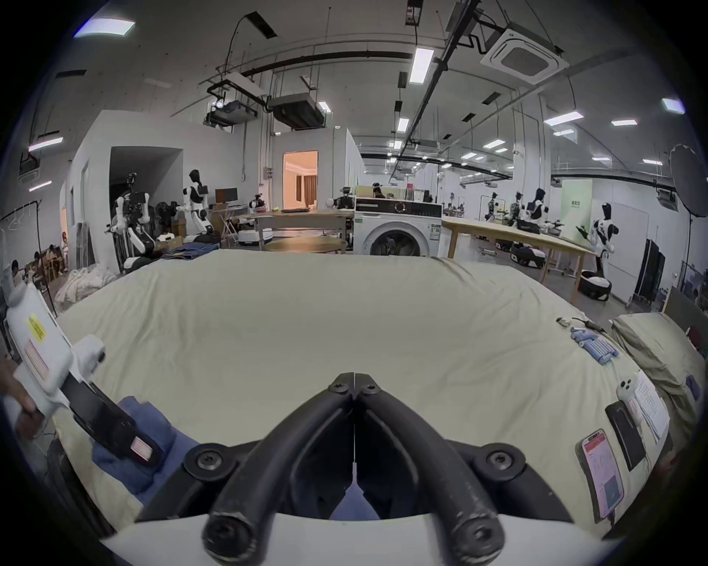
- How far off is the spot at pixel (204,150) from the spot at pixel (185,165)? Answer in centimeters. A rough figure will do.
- 76 centimeters
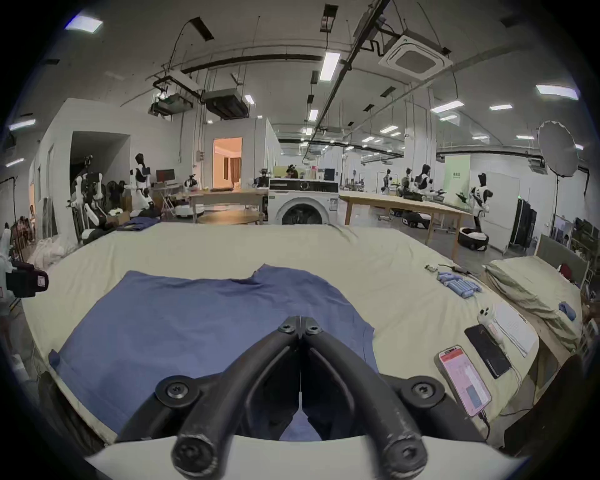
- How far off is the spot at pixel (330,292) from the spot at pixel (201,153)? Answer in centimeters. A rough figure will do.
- 684 centimeters
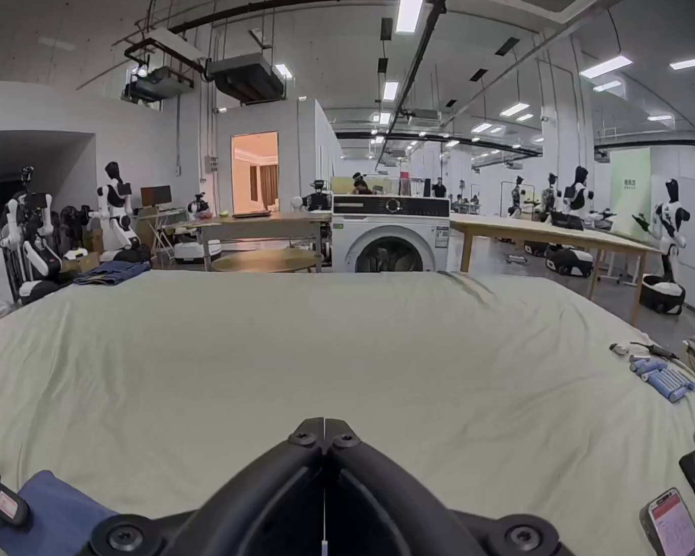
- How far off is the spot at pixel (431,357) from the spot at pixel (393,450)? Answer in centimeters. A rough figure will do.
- 22 centimeters
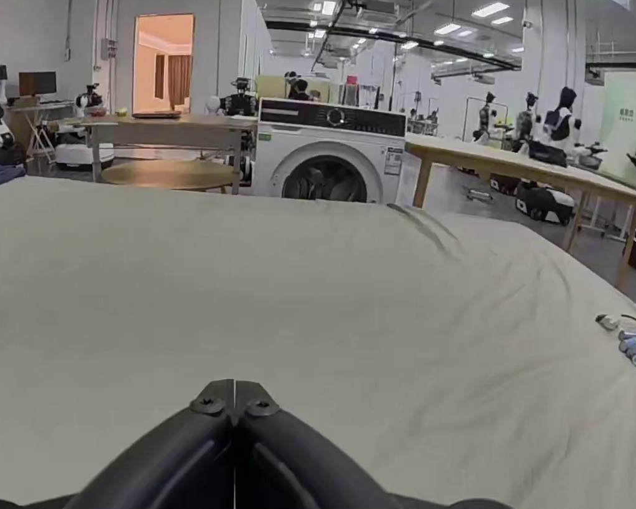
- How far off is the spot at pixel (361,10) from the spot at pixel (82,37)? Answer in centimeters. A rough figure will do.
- 607 centimeters
